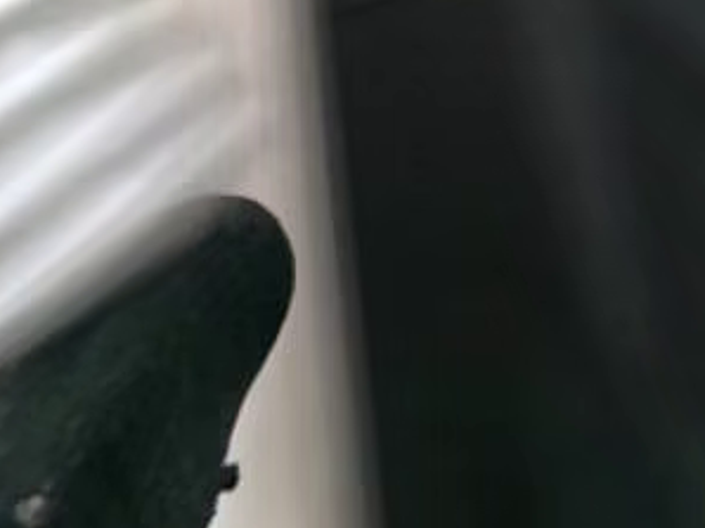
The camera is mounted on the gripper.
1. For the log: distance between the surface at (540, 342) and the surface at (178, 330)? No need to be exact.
15 cm.
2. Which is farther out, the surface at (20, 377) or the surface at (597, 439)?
The surface at (597, 439).
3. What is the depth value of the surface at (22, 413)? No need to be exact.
7 cm.
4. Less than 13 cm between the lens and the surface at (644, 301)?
No.
